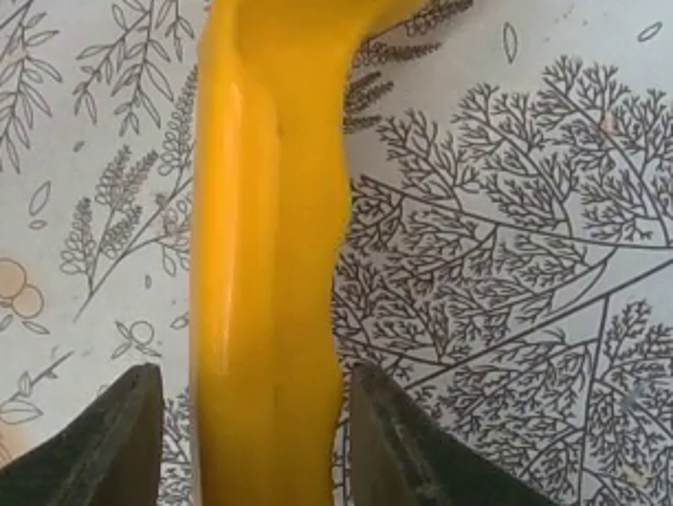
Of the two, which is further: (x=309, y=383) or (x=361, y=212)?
(x=361, y=212)

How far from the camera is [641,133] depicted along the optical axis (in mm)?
173

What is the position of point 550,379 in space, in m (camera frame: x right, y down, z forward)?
(0.044, 0.026, 0.182)

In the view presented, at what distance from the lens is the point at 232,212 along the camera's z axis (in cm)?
13.4

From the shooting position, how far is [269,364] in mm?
138

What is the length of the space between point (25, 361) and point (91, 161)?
2.08 inches

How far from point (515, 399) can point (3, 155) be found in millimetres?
129

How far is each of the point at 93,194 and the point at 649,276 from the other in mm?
121

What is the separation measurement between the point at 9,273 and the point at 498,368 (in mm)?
116

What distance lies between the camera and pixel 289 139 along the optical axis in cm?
13.6

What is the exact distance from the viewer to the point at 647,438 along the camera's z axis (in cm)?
18.0

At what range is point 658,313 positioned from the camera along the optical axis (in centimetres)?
17.7

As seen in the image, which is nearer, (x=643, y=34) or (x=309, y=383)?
(x=309, y=383)

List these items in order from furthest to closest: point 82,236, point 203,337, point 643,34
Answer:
point 82,236 > point 643,34 > point 203,337

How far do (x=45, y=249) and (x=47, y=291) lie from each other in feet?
0.033

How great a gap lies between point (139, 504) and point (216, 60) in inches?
2.63

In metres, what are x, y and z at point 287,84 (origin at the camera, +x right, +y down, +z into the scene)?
(-0.008, -0.026, 0.135)

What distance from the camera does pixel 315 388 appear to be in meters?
0.143

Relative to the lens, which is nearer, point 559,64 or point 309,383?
point 309,383

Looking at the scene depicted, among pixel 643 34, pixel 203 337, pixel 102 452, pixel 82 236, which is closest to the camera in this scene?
pixel 102 452

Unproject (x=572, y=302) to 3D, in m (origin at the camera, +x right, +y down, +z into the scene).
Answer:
(0.048, 0.010, 0.179)

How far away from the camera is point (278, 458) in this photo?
0.141 meters

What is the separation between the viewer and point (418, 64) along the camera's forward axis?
179mm
